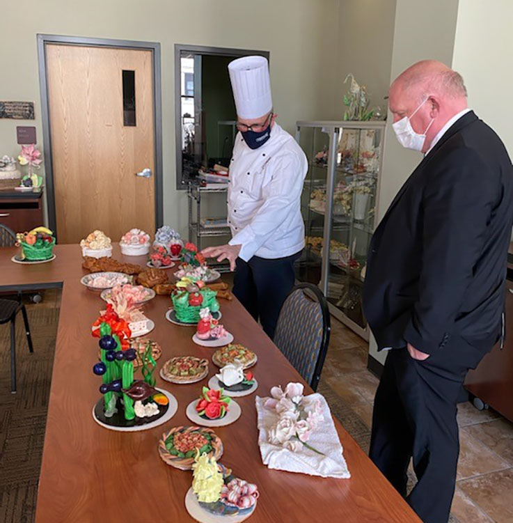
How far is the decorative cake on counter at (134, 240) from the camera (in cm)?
273.2
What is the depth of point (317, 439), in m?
1.100
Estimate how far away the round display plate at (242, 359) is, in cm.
149.5
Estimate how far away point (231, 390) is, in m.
1.374
